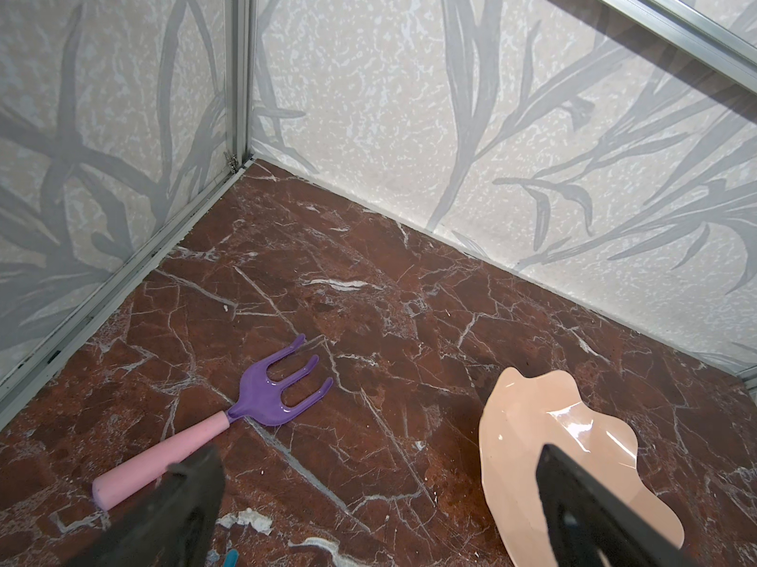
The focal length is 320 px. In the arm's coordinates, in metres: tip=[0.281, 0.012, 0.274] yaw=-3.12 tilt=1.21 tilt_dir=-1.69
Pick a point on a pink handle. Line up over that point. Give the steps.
Pink handle: at (127, 479)
Going straight down, the gripper lands at: (277, 543)
Offset right in the picture: about -0.127 m
Offset up in the picture: about 0.037 m
Picture right, in the arm's axes = (cos(yaw), sin(yaw)) = (cos(-3.12), sin(-3.12)) = (-1.000, -0.022)
Picture up, in the arm's axes = (-sin(yaw), cos(yaw)) = (0.022, -1.000)
Move = offset right * picture right + offset up * picture up = -0.127 * (-1.000, -0.022) + 0.037 * (0.022, -1.000) = (0.128, -0.034) m
Goal = tip + move = (0.281, 0.012) + (0.128, -0.034) = (0.409, -0.022) m
Length of the move = sqrt(0.128^2 + (-0.034)^2) = 0.132 m
Lined up already (within 0.02 m)? 0.132 >= 0.02, so no
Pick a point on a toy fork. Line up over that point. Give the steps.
Toy fork: at (259, 404)
Going straight down, the gripper lands at: (277, 543)
Offset right in the picture: about -0.040 m
Offset up in the picture: about 0.107 m
Picture right, in the arm's axes = (cos(yaw), sin(yaw)) = (cos(-3.12), sin(-3.12)) = (-1.000, -0.022)
Picture up, in the arm's axes = (-sin(yaw), cos(yaw)) = (0.022, -1.000)
Move = offset right * picture right + offset up * picture up = -0.040 * (-1.000, -0.022) + 0.107 * (0.022, -1.000) = (0.042, -0.106) m
Goal = tip + move = (0.281, 0.012) + (0.042, -0.106) = (0.323, -0.094) m
Length of the move = sqrt(0.042^2 + (-0.106)^2) = 0.114 m
Lined up already (within 0.02 m)? 0.114 >= 0.02, so no
